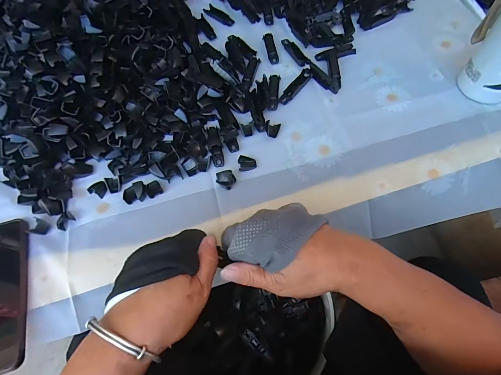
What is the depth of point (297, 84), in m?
0.456
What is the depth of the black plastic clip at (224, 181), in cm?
38.9
